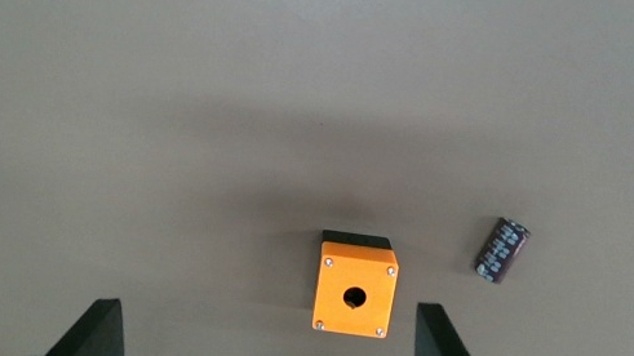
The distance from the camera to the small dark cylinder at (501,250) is 49.8 centimeters.
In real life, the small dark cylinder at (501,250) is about 6.5 centimeters long.
